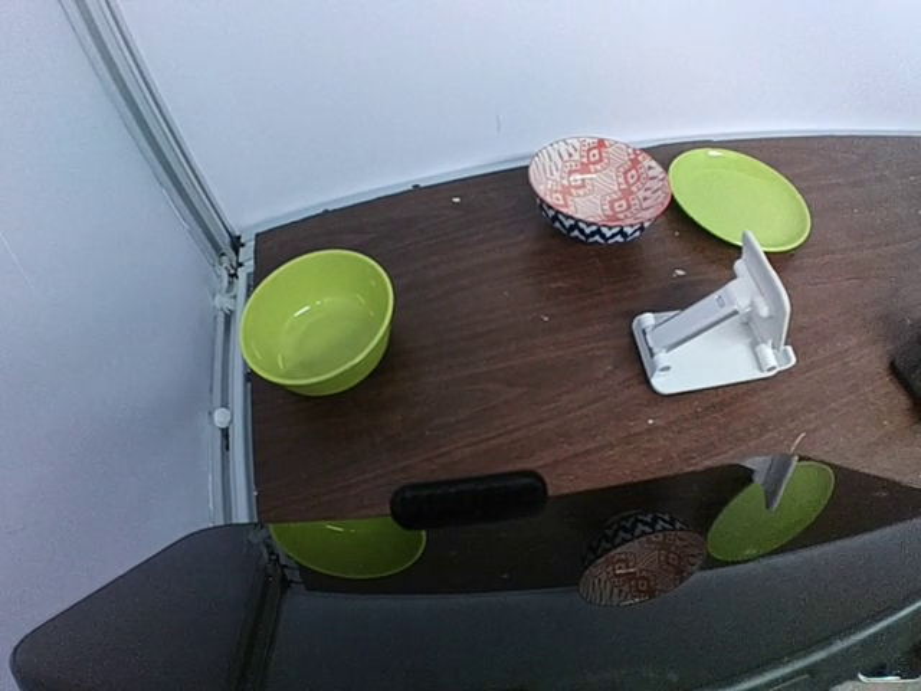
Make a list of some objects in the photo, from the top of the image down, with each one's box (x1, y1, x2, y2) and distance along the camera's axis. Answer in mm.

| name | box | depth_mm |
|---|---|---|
| red patterned bowl | [528, 137, 672, 245] | 416 |
| green plate | [669, 148, 812, 252] | 420 |
| white phone stand | [633, 232, 796, 394] | 332 |
| green bowl | [240, 249, 394, 396] | 359 |

